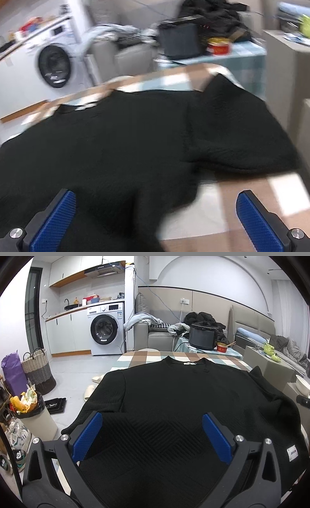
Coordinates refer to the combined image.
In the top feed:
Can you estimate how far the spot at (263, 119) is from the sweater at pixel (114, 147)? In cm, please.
~25.2 centimeters.
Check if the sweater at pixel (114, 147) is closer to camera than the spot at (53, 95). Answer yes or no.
Yes.
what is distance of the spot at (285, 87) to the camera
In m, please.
~0.599 meters.
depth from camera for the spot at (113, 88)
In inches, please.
~22.6 inches.
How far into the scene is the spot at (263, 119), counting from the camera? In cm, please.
~28.7 centimeters.
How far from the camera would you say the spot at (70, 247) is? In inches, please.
~6.9 inches.
